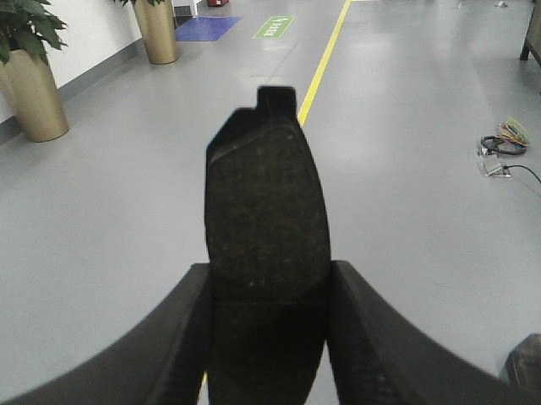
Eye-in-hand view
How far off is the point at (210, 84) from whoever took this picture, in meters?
Around 3.072 m.
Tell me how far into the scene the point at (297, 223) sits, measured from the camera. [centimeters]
The depth is 11.7 cm.
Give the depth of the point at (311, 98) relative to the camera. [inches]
108.1 in.
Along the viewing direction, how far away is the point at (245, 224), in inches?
The camera is 4.6 in from the point at (245, 224).
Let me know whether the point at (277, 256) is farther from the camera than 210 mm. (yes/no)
no
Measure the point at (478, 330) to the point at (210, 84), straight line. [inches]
It's about 94.9 in.
